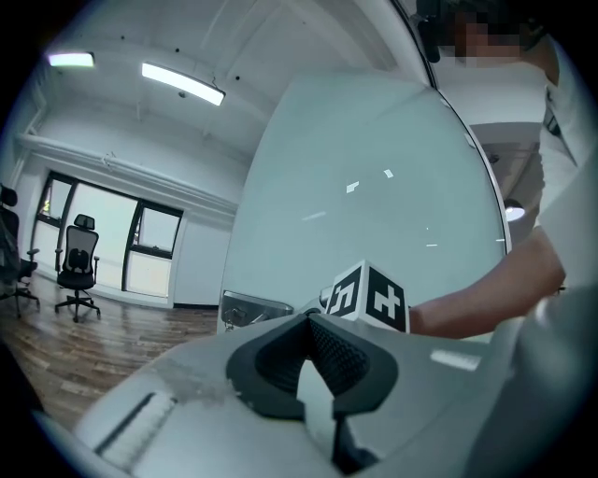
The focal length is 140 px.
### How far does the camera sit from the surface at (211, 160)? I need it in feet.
6.9 ft.

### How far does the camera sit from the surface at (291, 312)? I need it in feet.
0.9 ft.

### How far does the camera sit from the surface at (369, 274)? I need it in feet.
0.4 ft.

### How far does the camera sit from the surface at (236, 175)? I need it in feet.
8.0 ft.

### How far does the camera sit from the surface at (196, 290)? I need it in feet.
6.7 ft.

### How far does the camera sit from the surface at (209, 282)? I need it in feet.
7.2 ft.

